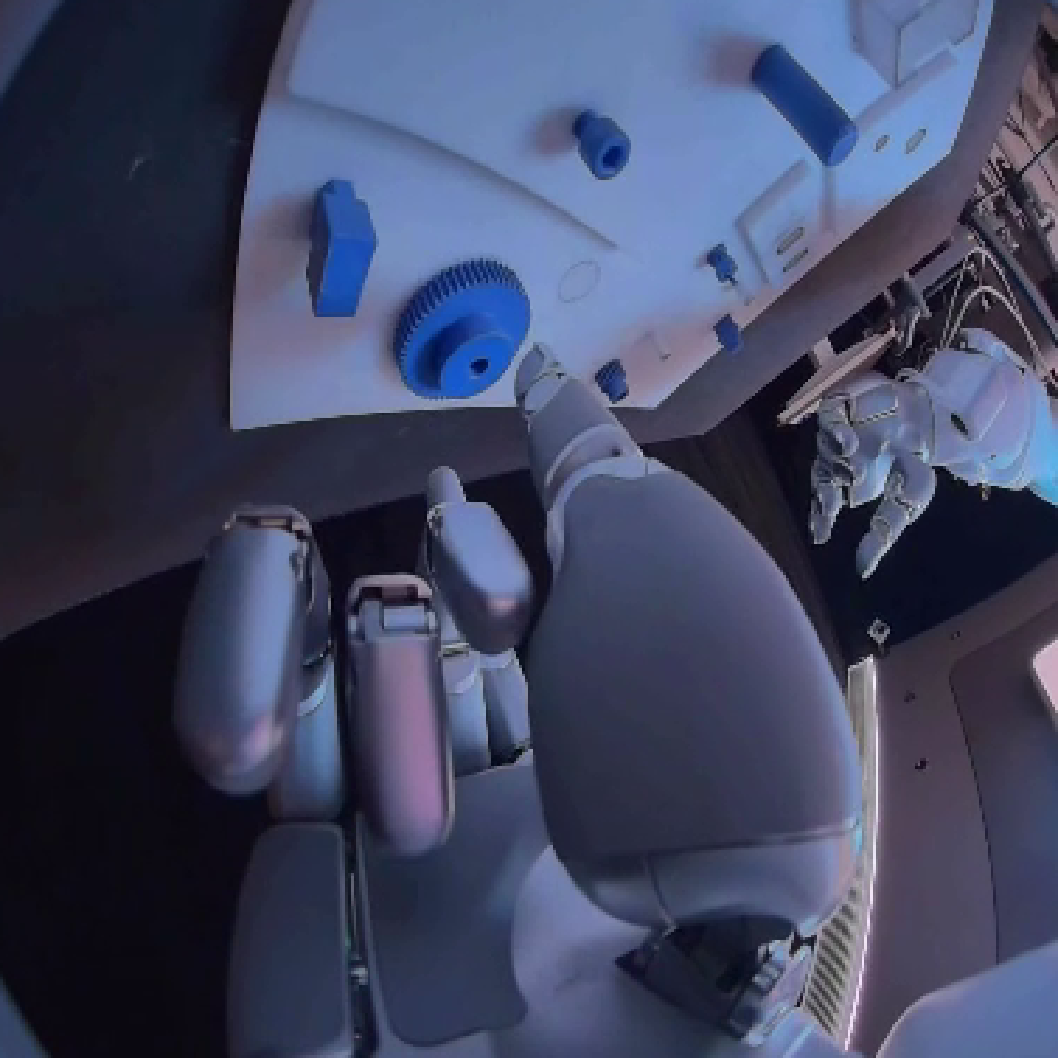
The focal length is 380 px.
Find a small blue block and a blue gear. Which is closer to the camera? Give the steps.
Small blue block: at (343, 248), depth: about 6.9 cm
Blue gear: at (464, 332), depth: about 13.1 cm
Compare the depths: 6.9 < 13.1
Answer: small blue block
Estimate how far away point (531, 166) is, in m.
0.089
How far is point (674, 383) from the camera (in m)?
0.362
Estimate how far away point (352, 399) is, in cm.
15.2
